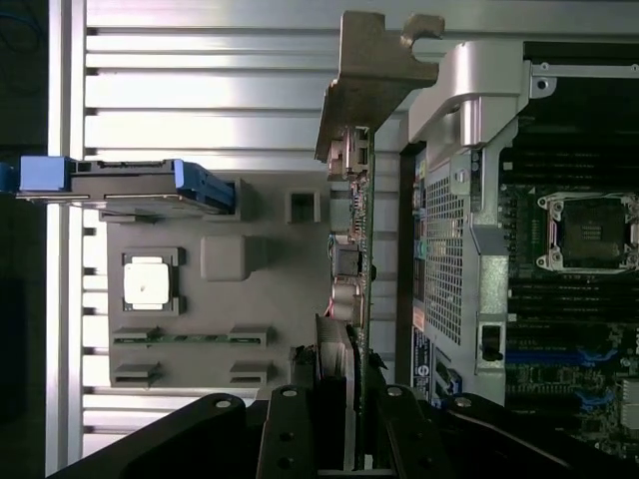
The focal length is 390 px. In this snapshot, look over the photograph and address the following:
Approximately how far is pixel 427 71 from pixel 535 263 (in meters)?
0.325

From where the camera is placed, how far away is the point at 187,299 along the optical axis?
0.382 metres

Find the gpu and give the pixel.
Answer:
(361,250)

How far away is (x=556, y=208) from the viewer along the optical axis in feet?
1.176

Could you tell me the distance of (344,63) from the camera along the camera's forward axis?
0.097 m

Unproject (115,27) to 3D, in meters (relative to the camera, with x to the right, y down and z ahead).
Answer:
(-0.203, -0.217, 0.389)

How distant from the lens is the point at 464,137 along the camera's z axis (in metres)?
0.227

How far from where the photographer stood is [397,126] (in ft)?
1.254

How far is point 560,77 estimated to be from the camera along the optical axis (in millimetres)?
217

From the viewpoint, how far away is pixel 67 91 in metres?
0.391

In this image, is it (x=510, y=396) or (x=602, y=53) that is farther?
(x=510, y=396)

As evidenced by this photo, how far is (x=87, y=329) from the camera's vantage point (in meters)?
0.391

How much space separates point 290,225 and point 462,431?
0.977 feet

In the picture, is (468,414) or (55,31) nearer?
(468,414)

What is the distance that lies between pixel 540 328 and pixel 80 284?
0.447 m

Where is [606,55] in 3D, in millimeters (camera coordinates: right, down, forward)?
(159, -104, 214)

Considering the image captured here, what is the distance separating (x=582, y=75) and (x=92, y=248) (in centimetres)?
42.4

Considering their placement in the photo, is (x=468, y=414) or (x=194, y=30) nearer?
(x=468, y=414)
